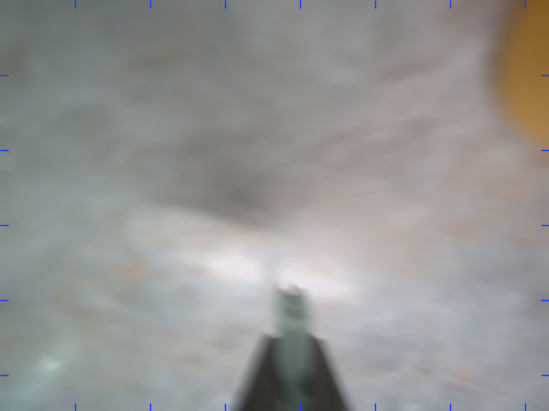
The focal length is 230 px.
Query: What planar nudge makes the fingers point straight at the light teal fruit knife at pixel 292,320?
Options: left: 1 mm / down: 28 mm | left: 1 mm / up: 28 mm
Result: left: 1 mm / up: 28 mm
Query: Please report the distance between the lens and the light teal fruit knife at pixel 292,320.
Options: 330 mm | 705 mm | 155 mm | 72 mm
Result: 72 mm
